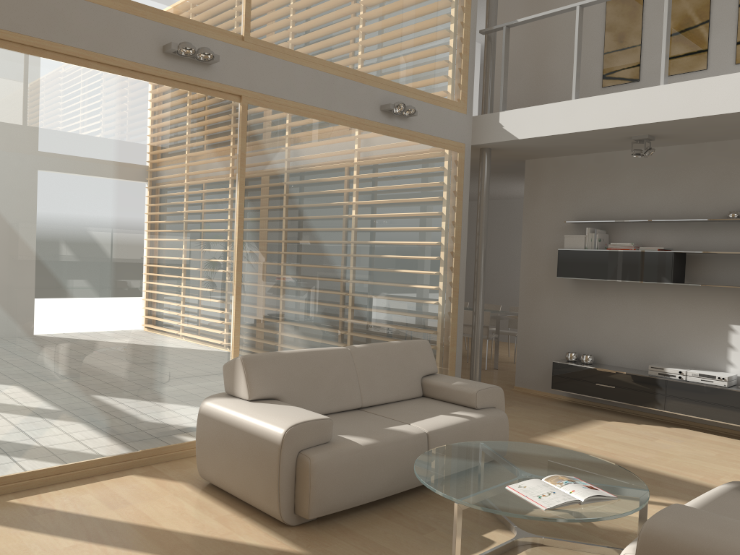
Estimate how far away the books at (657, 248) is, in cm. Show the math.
Opposite edges: (639, 248), (670, 248)
Real size: about 29.9 cm
Apparent size = 670 - 639 = 31 px
Focal length: about 640 px
Distance = focal length * real size / apparent size = 640 * 29.9 / 31 = 617.3 cm
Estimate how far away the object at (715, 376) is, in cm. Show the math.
Opposite edges: (687, 372), (736, 378)
Real size: about 45.4 cm
Apparent size = sqrt((736 - 687)^2 + (378 - 372)^2) = 49 px
Distance = focal length * real size / apparent size = 640 * 45.4 / 49 = 593.0 cm
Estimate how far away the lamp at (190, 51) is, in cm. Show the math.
Opposite edges: (163, 45), (218, 60)
Real size: about 38.9 cm
Apparent size = sqrt((218 - 163)^2 + (60 - 45)^2) = 57 px
Distance = focal length * real size / apparent size = 640 * 38.9 / 57 = 436.8 cm
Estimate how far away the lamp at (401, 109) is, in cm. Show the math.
Opposite edges: (380, 105), (417, 113)
Real size: about 33.9 cm
Apparent size = sqrt((417 - 380)^2 + (113 - 105)^2) = 38 px
Distance = focal length * real size / apparent size = 640 * 33.9 / 38 = 570.9 cm
